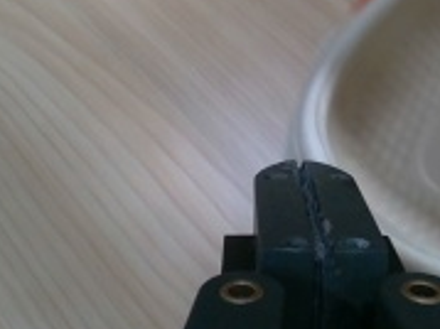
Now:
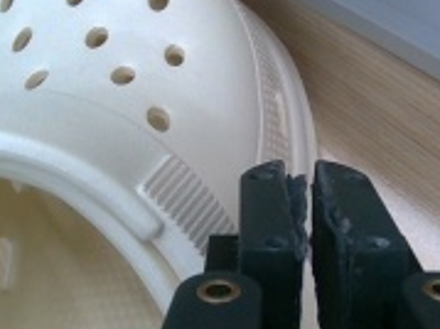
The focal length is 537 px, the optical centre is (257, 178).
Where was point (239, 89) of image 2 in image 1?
out of view
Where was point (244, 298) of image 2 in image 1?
on the gripper
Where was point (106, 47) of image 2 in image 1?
out of view
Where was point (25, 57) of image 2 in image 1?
out of view
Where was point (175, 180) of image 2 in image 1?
out of view
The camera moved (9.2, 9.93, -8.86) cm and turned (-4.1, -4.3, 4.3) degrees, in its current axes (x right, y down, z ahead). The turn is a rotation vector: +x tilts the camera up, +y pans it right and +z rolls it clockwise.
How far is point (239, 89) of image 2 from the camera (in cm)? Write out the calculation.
Same point in image 1: out of view, so can't triangulate
Depth ≈ 15.1 cm
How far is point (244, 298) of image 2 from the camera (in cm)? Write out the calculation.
Same point in image 1: it moves with the camera, so can't triangulate
Depth ≈ 6.8 cm
